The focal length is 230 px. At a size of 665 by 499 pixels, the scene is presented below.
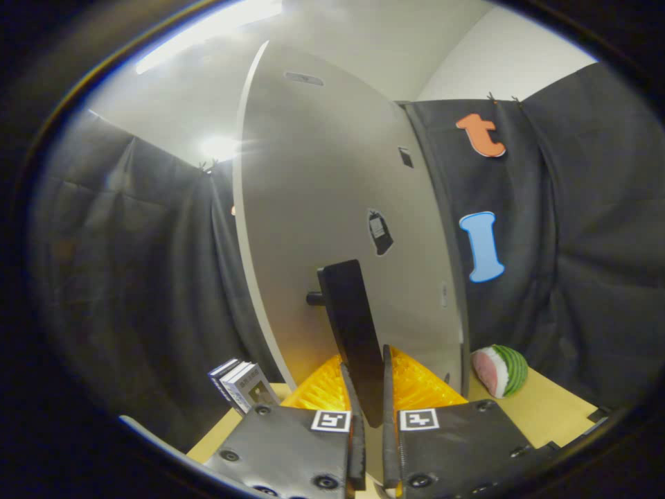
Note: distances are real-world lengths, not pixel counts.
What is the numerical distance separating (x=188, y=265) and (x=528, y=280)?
1.382 meters

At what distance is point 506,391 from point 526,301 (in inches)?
18.63

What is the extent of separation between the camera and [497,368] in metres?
0.433

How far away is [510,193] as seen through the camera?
63.6 cm

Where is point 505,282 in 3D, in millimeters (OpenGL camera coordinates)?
(649, -141, -673)

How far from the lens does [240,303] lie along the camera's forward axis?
2.958 ft

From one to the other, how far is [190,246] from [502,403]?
1287 millimetres

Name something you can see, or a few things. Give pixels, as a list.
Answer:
- pale grey cabinet door (335, 229)
- black handle (350, 326)

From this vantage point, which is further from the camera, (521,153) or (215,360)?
(215,360)

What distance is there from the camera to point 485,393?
1.424 ft

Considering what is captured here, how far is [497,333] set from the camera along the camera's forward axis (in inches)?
27.32

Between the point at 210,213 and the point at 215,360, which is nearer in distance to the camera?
the point at 215,360

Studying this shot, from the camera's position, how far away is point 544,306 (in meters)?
0.609

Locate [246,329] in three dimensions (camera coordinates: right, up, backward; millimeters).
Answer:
(-388, -386, -887)

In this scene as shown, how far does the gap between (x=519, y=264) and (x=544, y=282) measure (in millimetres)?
170

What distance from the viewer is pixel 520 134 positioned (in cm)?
57.6

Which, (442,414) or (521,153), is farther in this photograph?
(521,153)

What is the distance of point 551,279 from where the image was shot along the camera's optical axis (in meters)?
0.588
